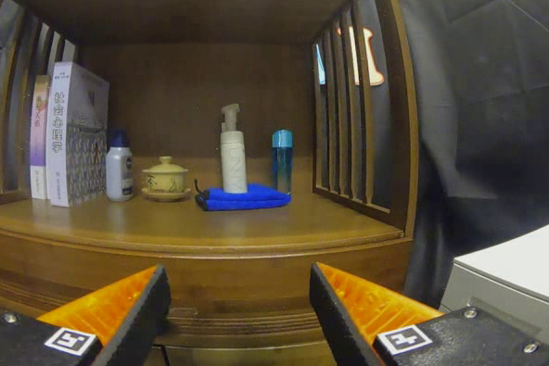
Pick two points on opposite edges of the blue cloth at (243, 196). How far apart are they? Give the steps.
Real span: about 14.4 cm
Edge pixels: (196, 200), (286, 194)
Apparent span = sqrt((286 - 196)^2 + (200 - 194)^2) = 90 px
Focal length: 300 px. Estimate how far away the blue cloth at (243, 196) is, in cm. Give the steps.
Depth = focal length * real span / apparent span = 300 * 14.4 / 90 = 48.0 cm
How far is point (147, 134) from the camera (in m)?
0.626
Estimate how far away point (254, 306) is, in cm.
26.1
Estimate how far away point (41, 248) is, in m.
0.253
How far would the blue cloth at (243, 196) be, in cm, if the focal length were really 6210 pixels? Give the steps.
Depth = focal length * real span / apparent span = 6210 * 14.4 / 90 = 993.6 cm
